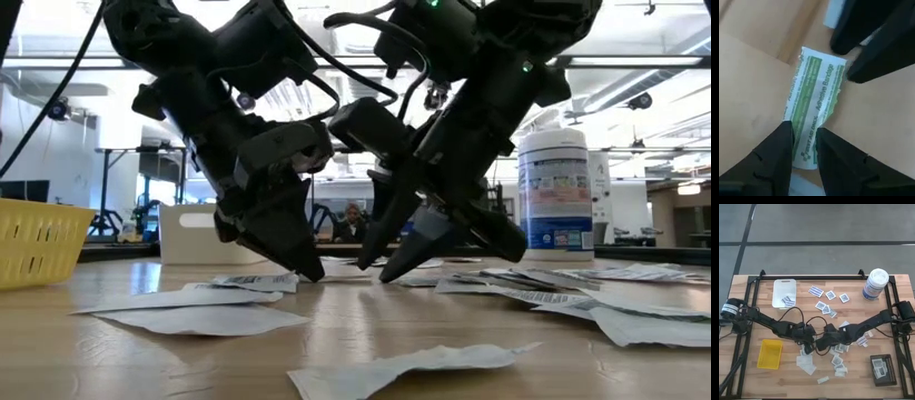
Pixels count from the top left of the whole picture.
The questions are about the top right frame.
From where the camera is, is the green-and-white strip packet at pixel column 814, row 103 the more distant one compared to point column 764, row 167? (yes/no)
yes
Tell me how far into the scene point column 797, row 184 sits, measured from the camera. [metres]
0.10
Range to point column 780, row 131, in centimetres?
10
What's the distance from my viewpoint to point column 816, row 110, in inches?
4
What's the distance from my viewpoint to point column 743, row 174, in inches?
2
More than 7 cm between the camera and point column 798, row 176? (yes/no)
yes
